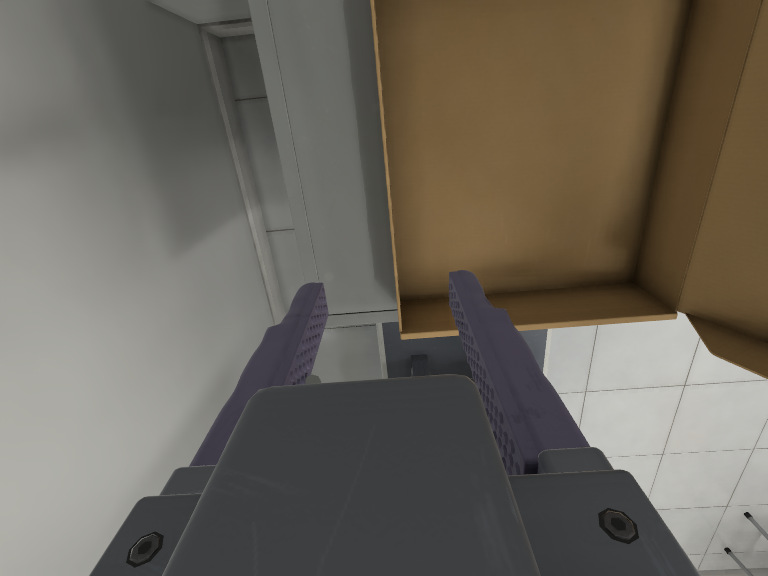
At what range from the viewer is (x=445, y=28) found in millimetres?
347

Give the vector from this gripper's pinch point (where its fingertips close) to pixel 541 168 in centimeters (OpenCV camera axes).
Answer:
(17.0, -13.2, 23.2)

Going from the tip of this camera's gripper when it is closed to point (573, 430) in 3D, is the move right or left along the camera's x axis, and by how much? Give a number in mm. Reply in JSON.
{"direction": "right", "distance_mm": 39}

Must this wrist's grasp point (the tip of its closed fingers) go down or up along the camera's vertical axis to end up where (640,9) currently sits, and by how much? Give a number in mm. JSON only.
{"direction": "up", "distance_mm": 259}

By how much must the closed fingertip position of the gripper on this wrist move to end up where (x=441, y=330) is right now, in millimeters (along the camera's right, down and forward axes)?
(61, 44, 231)

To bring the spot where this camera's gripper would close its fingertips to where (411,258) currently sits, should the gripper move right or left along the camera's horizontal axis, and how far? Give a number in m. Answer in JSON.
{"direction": "right", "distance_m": 0.032}

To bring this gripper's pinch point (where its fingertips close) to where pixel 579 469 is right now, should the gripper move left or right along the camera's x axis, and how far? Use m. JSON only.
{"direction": "right", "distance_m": 0.035}

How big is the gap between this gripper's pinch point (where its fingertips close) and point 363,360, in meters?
1.356

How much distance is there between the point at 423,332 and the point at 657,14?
372 millimetres

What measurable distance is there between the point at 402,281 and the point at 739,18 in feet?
1.218

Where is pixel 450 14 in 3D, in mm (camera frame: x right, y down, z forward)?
(62, -254, 343)

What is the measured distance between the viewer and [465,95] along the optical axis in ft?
1.217

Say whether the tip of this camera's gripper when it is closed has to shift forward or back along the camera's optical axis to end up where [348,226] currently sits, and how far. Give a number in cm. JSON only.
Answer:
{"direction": "forward", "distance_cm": 26.4}

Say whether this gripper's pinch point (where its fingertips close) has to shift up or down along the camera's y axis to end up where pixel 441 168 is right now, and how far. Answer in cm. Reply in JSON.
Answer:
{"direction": "up", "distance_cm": 13.3}

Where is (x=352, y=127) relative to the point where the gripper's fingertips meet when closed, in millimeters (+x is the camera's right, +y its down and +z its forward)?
(-35, -171, 219)

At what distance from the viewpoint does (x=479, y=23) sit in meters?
0.345

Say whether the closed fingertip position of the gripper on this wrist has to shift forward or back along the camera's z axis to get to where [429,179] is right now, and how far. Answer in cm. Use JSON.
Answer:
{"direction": "forward", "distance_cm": 23.8}

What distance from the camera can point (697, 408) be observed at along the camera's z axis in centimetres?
158.2

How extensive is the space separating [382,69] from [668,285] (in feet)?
1.229

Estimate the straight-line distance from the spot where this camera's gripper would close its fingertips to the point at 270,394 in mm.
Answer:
121
